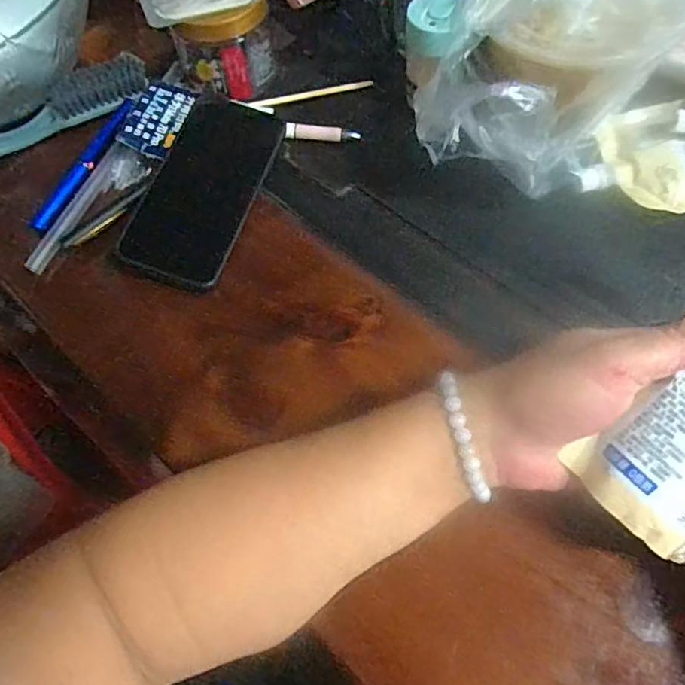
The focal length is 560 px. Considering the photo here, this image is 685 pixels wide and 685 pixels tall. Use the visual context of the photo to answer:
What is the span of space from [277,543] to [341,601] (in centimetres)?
7.6

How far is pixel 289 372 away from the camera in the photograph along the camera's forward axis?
36.2 centimetres

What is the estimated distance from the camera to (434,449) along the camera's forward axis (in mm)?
267

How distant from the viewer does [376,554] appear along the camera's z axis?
0.278 metres

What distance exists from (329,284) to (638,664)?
26.5 centimetres

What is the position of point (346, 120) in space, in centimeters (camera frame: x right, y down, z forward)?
(0.3, -19.1, 47.8)

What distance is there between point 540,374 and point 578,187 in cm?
22.4

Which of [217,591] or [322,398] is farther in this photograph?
[322,398]

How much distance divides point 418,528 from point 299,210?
0.243m

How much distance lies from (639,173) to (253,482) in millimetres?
348

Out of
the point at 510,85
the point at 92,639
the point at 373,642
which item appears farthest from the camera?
the point at 510,85

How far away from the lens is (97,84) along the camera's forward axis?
1.487 feet

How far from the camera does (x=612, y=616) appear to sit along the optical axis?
0.289 metres

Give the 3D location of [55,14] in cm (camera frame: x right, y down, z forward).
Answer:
(-21.1, -24.0, 39.7)

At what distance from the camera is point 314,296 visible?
0.382 meters

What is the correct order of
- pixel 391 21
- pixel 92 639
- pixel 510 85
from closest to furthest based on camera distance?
pixel 92 639, pixel 510 85, pixel 391 21

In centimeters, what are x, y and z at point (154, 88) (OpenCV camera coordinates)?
(-15.6, -21.0, 45.2)

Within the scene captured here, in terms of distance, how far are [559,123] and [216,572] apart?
36.2 centimetres

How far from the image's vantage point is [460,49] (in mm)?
400

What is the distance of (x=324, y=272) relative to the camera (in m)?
0.389

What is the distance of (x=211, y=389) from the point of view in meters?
0.360

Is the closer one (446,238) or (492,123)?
(492,123)
